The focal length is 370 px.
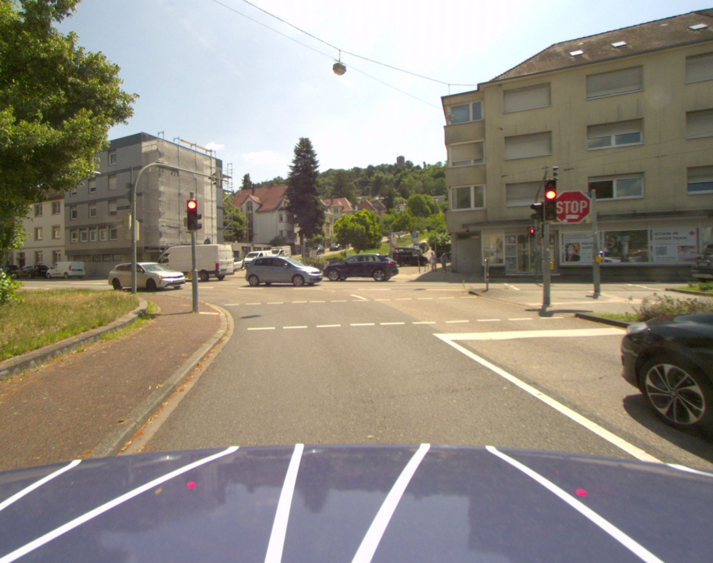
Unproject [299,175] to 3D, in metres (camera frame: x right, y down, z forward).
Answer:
(-11.25, -20.20, 69.02)

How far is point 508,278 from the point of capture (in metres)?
23.9

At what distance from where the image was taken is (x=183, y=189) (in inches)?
1439

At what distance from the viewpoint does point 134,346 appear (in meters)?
6.31

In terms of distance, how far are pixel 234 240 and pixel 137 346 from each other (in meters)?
57.3

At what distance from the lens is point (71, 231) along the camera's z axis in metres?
38.7

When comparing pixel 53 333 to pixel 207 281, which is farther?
pixel 207 281

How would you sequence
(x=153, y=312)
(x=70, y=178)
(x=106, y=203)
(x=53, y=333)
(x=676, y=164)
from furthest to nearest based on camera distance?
(x=106, y=203) → (x=676, y=164) → (x=153, y=312) → (x=70, y=178) → (x=53, y=333)

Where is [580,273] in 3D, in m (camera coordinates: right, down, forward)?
(12.88, -0.56, 24.26)

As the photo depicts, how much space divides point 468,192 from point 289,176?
155 ft

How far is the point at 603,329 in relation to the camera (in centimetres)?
825

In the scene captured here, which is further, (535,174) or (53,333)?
(535,174)

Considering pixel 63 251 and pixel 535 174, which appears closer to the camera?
pixel 535 174

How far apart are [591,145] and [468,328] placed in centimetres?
2552

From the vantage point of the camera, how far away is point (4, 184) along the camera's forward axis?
7.74 m

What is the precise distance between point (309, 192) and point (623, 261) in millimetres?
50138

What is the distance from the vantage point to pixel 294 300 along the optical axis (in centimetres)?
1366

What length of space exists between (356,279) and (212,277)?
987 centimetres

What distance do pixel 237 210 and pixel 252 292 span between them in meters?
50.3

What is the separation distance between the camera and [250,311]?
1107 centimetres

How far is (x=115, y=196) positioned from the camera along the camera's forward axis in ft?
118

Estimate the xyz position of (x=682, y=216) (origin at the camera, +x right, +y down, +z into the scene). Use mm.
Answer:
(16182, -3375, 21465)

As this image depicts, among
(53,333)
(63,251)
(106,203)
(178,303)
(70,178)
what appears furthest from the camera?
(63,251)
